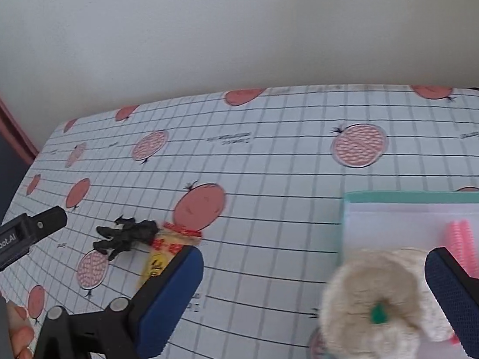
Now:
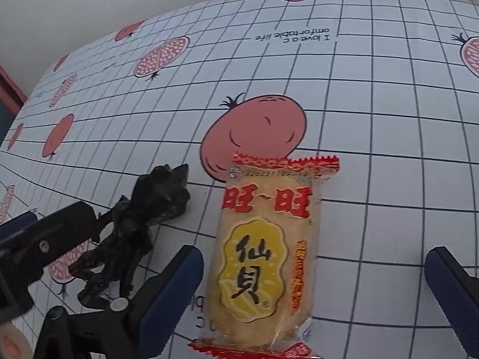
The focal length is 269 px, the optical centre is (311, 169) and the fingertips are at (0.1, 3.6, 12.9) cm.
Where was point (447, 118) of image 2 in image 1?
[303, 195]
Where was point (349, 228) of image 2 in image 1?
[235, 258]
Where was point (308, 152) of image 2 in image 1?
[224, 218]
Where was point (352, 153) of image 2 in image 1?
[244, 219]
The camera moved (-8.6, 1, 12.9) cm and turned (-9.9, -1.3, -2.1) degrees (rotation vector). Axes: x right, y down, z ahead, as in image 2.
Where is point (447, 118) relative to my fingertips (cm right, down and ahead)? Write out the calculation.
Match in image 1: (303, 195)
Lens distortion: too large to triangulate
Depth ≈ 15.0 cm
Right of the camera ≈ 8.5 cm
Down from the camera ≈ -3.2 cm
Offset = (right, down, depth) - fingertips = (8.5, -3.2, 15.0) - (0.1, 3.6, 12.9) = (8.4, -6.8, 2.1) cm
Between the fingers? no
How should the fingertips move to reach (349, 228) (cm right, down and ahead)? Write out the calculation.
Match in image 1: (235, 258)
Lens distortion: too large to triangulate
Depth ≈ 12.7 cm
Right of the camera = (x - centre x) * depth / focal length = (349 - 311) * 12.7 / 269 = 1.8 cm
Down from the camera = (y - centre y) * depth / focal length = (228 - 169) * 12.7 / 269 = 2.8 cm
Offset = (right, down, depth) - fingertips = (1.8, 2.8, 12.7) - (0.1, 3.6, 12.9) = (1.7, -0.8, -0.2) cm
Between the fingers? yes
